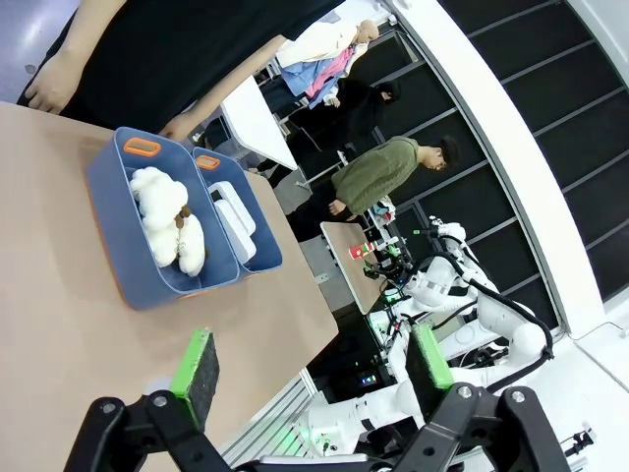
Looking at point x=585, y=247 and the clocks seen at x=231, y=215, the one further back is point x=585, y=247.
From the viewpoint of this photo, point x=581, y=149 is 328 cm away.
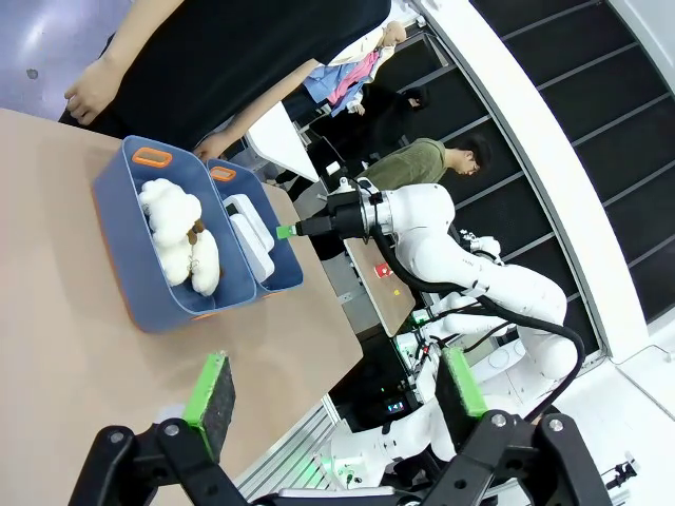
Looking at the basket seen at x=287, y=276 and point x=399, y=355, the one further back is point x=399, y=355.
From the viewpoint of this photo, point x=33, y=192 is 38 cm away.
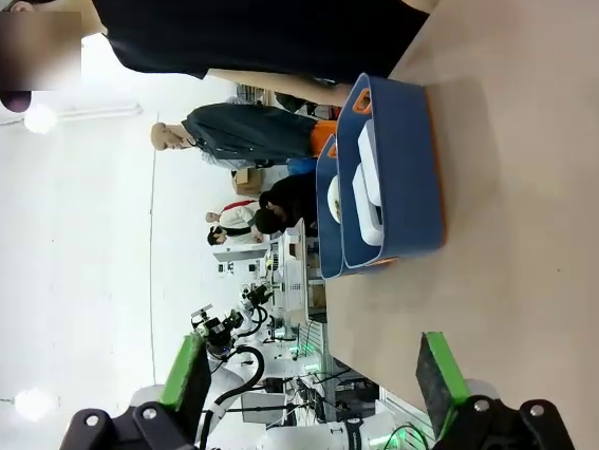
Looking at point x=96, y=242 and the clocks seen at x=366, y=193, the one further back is point x=96, y=242.
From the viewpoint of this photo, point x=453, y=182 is 47 cm away.
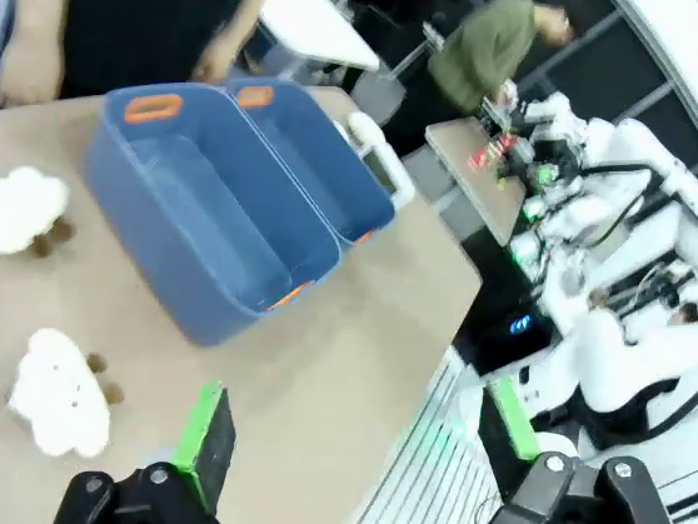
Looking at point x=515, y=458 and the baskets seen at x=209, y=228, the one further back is the baskets seen at x=209, y=228.
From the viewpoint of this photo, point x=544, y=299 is 196 cm away.
